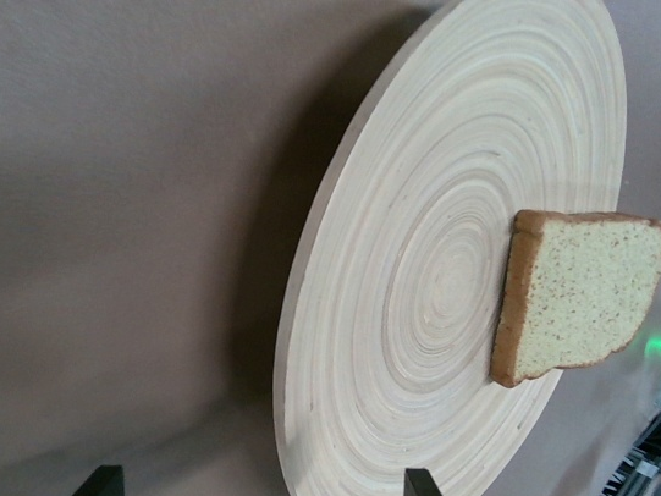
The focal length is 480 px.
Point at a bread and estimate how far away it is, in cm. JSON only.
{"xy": [583, 271], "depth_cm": 30.3}
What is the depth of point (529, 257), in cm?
27.7
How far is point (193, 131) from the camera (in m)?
0.149
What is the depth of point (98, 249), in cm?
14.1
